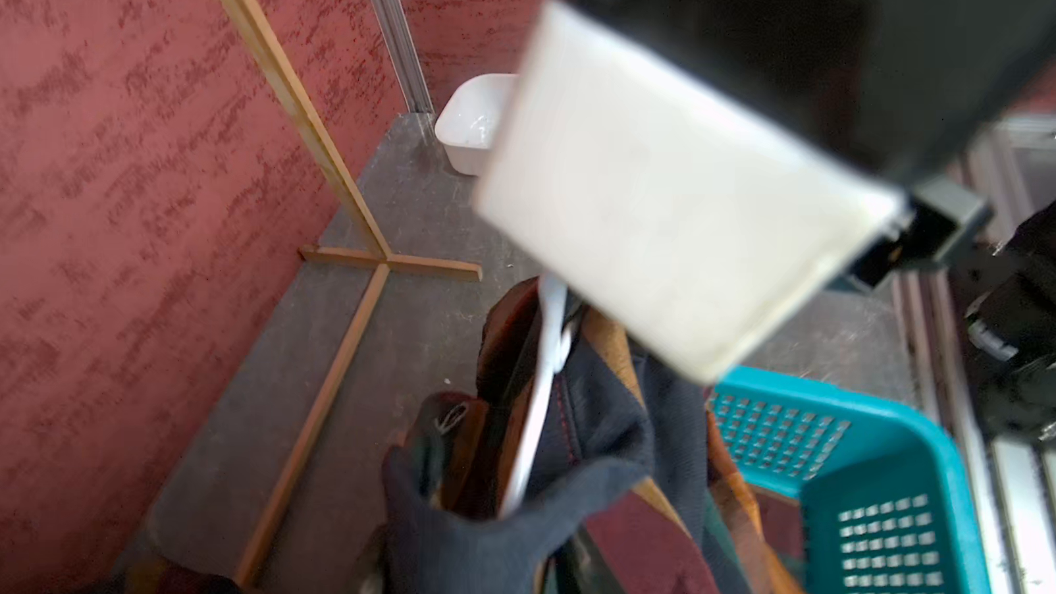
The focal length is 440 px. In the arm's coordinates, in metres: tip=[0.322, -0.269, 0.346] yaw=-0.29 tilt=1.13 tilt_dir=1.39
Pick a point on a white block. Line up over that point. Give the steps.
White block: at (670, 208)
Where the gripper would land: (477, 542)
Error right in the picture ≈ 0.033 m
Error up in the picture ≈ 0.009 m
Picture right, in the arm's axes = (cos(yaw), sin(yaw)) = (cos(-0.29), sin(-0.29)) = (0.958, -0.286)
Picture up, in the arm's axes = (-sin(yaw), cos(yaw)) = (0.286, 0.958)
Move = error right · picture right + error up · picture up = 0.033 · (0.958, -0.286) + 0.009 · (0.286, 0.958) = (0.034, -0.001) m
New position = tip + move = (0.322, -0.269) + (0.034, -0.001) = (0.356, -0.270) m
Distance to move = √(0.034² + (-0.001)²) = 0.034 m
Lined up before moving (within 0.02 m)? 0.034 ≥ 0.02, so no
